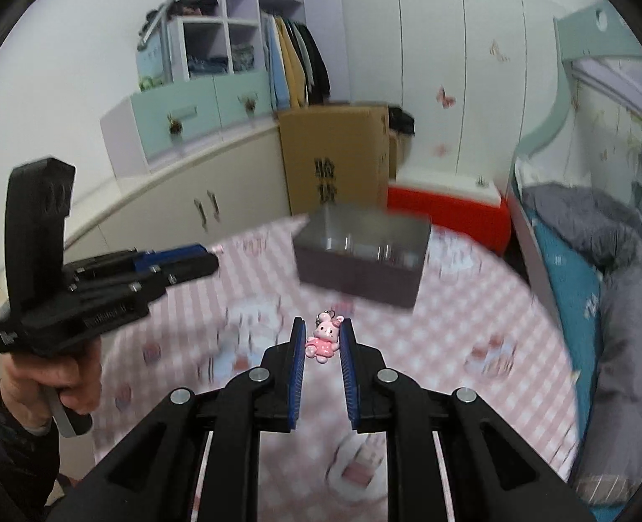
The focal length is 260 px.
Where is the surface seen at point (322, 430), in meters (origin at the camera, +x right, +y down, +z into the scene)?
(0.002, 0.140, 0.180)

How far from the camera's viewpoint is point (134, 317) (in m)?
0.107

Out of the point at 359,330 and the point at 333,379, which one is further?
the point at 359,330

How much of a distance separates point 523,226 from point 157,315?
145.7 centimetres

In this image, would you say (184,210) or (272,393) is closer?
(272,393)

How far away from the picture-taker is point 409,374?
0.212 meters

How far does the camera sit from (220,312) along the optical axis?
29.3cm

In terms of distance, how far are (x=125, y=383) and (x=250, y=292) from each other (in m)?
0.202

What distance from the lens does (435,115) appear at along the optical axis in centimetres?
131.0

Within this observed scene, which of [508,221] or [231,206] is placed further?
[508,221]

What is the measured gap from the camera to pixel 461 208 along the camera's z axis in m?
1.249

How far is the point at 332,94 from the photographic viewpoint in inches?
55.03

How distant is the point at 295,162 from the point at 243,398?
1.197m

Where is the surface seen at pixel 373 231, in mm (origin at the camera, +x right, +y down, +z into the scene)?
(70, -38, 336)

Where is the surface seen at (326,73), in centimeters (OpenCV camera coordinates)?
(3.5, -114.3, 127.9)

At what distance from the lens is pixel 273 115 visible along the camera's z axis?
1166 millimetres

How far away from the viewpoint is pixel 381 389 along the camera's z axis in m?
0.070

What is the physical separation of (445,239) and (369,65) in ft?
4.923

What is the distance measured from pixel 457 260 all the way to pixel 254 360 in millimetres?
286

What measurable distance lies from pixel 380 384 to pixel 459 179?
1.645 metres

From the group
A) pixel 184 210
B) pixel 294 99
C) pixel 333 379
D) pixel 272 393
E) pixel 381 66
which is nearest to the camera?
pixel 272 393

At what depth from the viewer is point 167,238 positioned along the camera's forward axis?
724 millimetres

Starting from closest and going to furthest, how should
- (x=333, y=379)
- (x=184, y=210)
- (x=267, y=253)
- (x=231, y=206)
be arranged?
(x=333, y=379) → (x=267, y=253) → (x=184, y=210) → (x=231, y=206)
